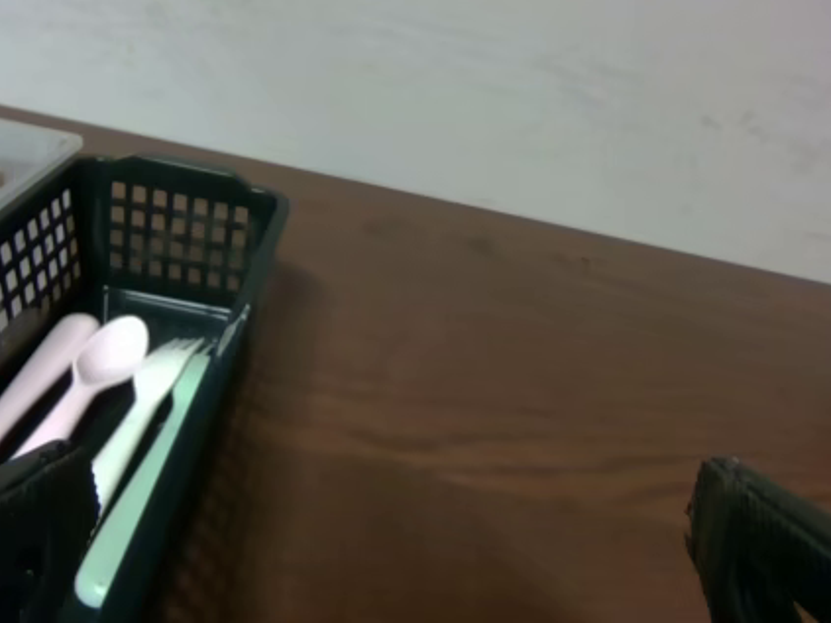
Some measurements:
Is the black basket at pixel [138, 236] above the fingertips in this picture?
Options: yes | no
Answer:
yes
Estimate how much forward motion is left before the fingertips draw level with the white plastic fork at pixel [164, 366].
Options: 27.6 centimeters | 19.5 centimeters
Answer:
19.5 centimeters
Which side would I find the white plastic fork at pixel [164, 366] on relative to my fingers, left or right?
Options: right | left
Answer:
left
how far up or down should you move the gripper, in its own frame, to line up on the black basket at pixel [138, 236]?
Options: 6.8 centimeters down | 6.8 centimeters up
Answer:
6.8 centimeters down
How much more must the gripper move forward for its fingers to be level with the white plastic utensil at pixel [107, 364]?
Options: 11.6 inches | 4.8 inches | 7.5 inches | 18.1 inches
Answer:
7.5 inches
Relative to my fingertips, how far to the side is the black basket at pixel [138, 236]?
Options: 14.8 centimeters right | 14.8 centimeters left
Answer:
14.8 centimeters left
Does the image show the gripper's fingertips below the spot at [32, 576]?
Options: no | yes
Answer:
no
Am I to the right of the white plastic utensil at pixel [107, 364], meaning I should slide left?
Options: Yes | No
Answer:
Yes
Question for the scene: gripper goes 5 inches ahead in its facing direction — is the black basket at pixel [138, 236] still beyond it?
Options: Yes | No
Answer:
Yes
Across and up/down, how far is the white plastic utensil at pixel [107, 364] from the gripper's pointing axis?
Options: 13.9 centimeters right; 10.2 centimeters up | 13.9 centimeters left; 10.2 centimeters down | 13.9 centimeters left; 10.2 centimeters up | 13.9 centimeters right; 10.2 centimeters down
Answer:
13.9 centimeters left; 10.2 centimeters down
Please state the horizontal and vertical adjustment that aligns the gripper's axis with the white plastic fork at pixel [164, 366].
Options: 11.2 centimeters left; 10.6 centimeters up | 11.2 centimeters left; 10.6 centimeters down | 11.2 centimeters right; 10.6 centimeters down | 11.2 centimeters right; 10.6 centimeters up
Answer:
11.2 centimeters left; 10.6 centimeters down
